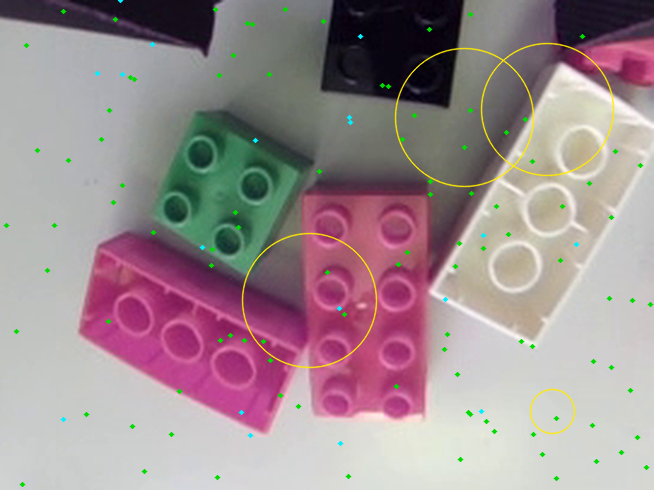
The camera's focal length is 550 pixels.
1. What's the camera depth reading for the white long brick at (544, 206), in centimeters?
The z-distance from the camera to the white long brick at (544, 206) is 13.0 cm.
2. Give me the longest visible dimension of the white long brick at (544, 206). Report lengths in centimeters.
The physical length of the white long brick at (544, 206) comes to roughly 6.3 cm.
